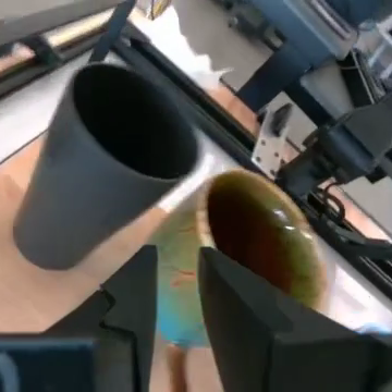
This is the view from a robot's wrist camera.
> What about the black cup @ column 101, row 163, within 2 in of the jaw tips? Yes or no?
no
